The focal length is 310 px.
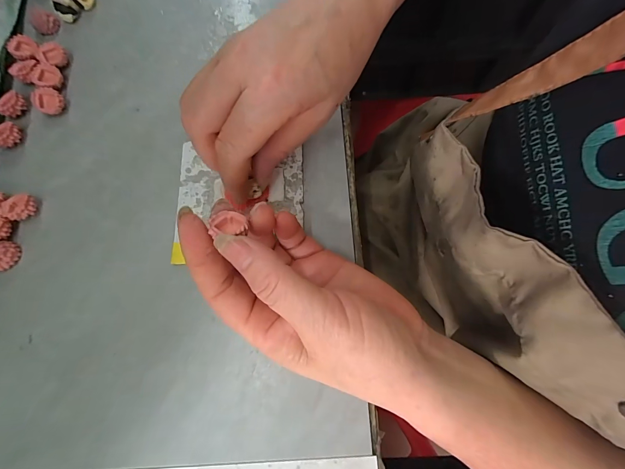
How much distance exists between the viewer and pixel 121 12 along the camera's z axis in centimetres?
26.4

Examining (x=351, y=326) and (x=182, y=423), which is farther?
(x=182, y=423)

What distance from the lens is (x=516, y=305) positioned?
184 mm

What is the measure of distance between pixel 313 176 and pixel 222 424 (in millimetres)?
173

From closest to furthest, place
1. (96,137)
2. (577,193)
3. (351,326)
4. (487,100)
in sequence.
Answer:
1. (351,326)
2. (577,193)
3. (487,100)
4. (96,137)

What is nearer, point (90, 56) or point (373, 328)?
point (373, 328)

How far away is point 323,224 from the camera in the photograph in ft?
0.709

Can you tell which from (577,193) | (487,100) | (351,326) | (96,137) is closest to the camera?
(351,326)

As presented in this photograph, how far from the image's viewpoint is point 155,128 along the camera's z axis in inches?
9.34

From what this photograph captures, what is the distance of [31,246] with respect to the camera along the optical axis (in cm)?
21.2

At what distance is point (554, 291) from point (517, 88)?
0.116m

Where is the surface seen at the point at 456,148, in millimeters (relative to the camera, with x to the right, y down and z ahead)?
(98, -58, 208)

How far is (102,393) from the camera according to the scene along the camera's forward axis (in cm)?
19.1

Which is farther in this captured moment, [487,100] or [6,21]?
[6,21]

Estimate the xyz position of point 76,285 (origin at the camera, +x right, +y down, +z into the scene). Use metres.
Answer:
(-0.159, 0.034, 0.206)

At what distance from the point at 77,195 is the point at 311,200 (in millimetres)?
171

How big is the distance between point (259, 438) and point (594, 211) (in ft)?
0.744

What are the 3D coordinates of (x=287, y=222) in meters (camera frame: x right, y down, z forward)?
(-0.014, -0.007, 0.168)

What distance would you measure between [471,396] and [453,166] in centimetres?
14.6

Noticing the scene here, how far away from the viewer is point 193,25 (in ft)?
0.858

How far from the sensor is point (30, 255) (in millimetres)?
209

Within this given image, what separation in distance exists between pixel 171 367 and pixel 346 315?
0.128 meters

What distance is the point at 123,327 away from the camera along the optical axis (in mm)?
201
